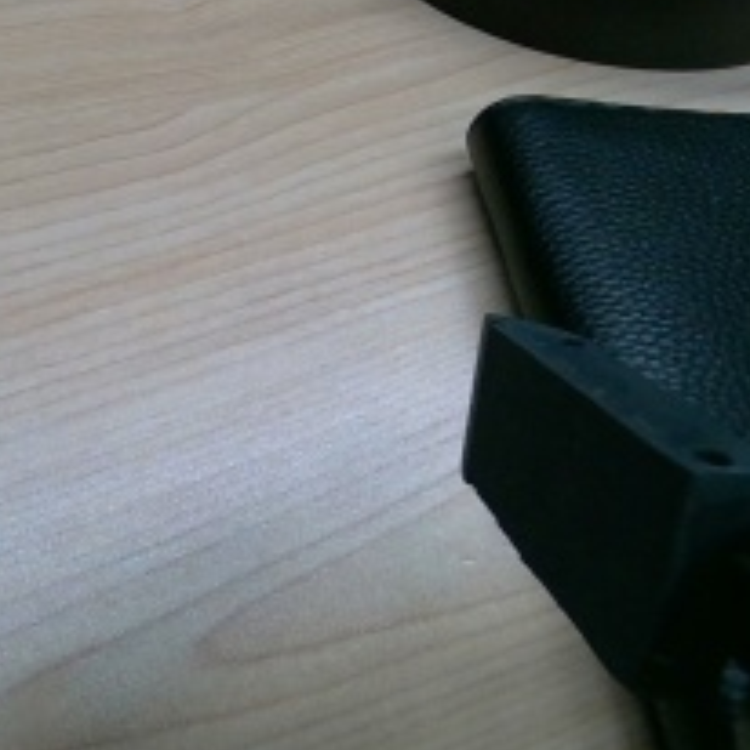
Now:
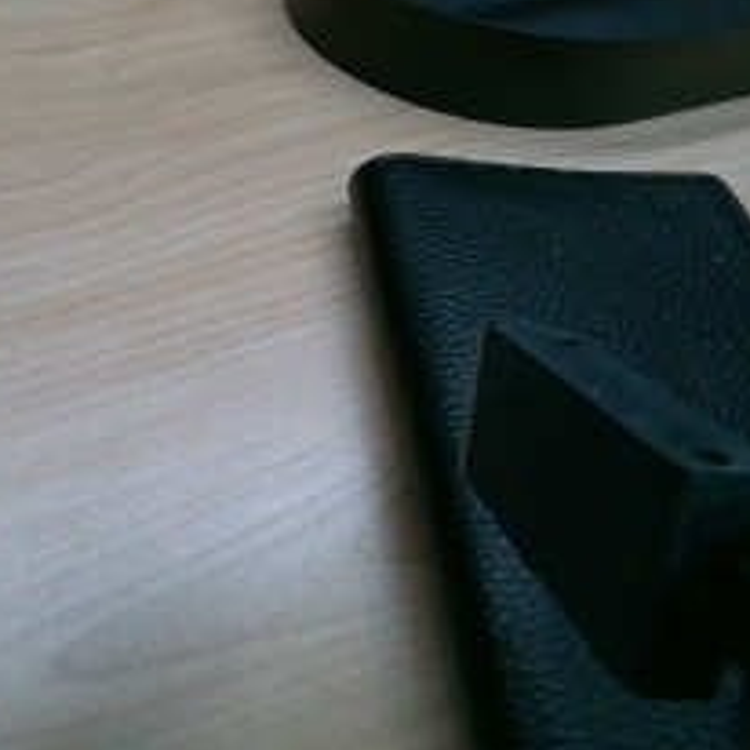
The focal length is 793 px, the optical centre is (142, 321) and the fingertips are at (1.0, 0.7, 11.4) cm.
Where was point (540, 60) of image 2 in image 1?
out of view
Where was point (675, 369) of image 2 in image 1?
out of view
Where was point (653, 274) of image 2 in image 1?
out of view
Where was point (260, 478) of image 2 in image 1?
[399, 447]
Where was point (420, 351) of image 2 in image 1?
[576, 309]
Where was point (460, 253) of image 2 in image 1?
[609, 202]
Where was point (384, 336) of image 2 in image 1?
[525, 293]
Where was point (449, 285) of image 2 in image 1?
[602, 237]
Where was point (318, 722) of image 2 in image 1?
[490, 711]
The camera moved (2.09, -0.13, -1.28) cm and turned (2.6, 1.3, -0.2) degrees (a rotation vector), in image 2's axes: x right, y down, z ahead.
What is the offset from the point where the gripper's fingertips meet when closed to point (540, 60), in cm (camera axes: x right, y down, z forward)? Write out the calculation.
Match in image 1: out of view, so can't triangulate
Depth ≈ 22.9 cm
Right of the camera = (x - centre x) × depth / focal length = (540 - 142) × 22.9 / 793 = 11.5 cm
Down from the camera = (y - centre y) × depth / focal length = (60 - 321) × 22.9 / 793 = -7.5 cm
From the fingertips = (right, down, depth) - fingertips = (11.5, -7.5, 22.9) - (1.0, 0.7, 11.4) = (10.5, -8.2, 11.5) cm
Between the fingers? no
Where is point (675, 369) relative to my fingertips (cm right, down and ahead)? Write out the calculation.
Match in image 1: out of view, so can't triangulate
Depth ≈ 16.0 cm
Right of the camera = (x - centre x) × depth / focal length = (675 - 142) × 16.0 / 793 = 10.8 cm
Down from the camera = (y - centre y) × depth / focal length = (369 - 321) × 16.0 / 793 = 1.0 cm
From the fingertips = (right, down, depth) - fingertips = (10.8, 1.0, 16.0) - (1.0, 0.7, 11.4) = (9.8, 0.3, 4.6) cm
Between the fingers? no
